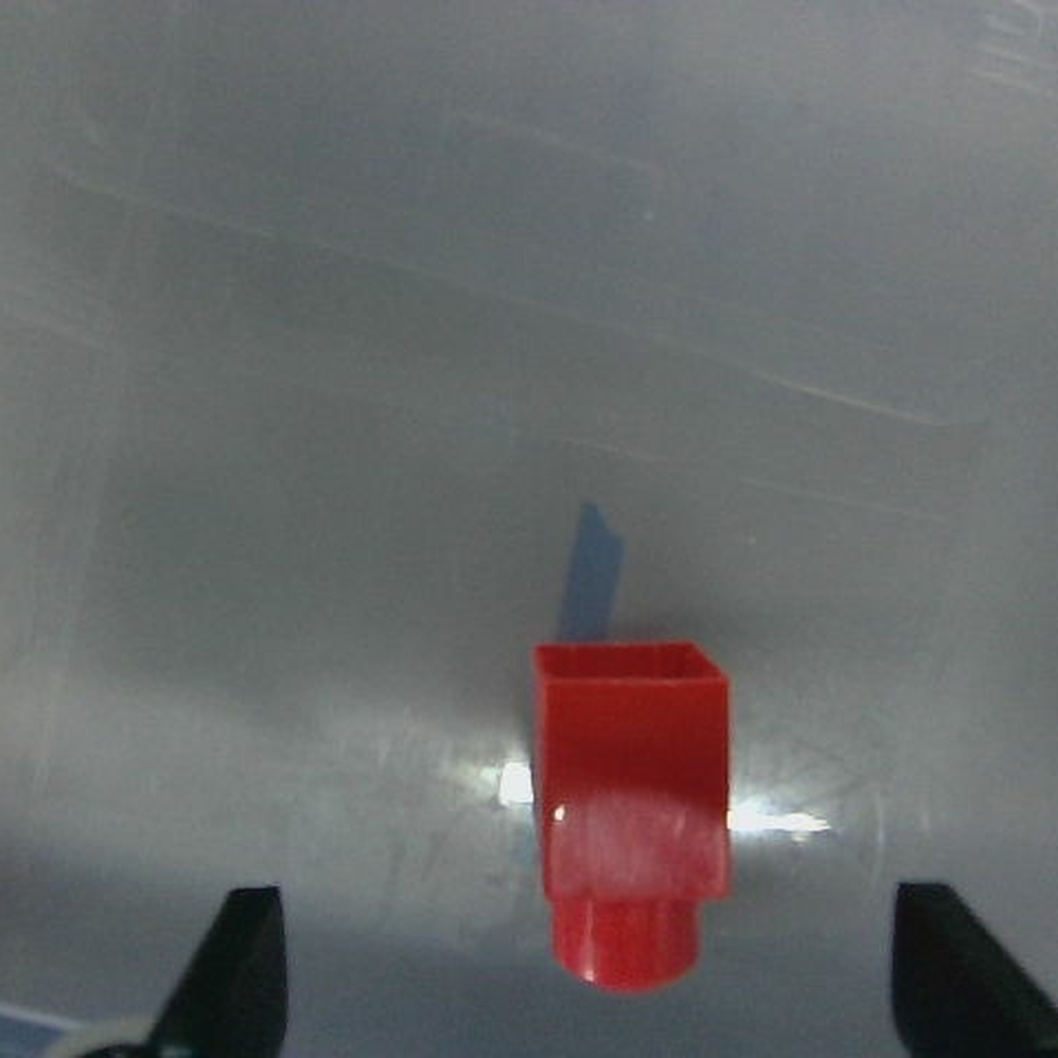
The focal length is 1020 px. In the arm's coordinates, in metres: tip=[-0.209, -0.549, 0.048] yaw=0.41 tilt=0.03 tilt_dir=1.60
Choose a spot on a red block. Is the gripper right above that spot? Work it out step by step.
Red block: pixel (633, 715)
Going straight down, the gripper lands at: (590, 881)
Gap right in the picture ~ 0.007 m
Gap up in the picture ~ 0.027 m
Picture right, in the arm's axes = (cos(yaw), sin(yaw)) = (cos(0.41), sin(0.41)) = (0.917, 0.399)
Picture up, in the arm's axes = (-sin(yaw), cos(yaw)) = (-0.399, 0.917)
Move = gap right * picture right + gap up * picture up = 0.007 * (0.917, 0.399) + 0.027 * (-0.399, 0.917) = (-0.004, 0.028) m
New position = tip + move = (-0.209, -0.549) + (-0.004, 0.028) = (-0.213, -0.521) m
Length of the move = sqrt((-0.004)**2 + 0.028**2) = 0.028 m
Lined up (within 0.02 m)? 0.028 >= 0.02, so no
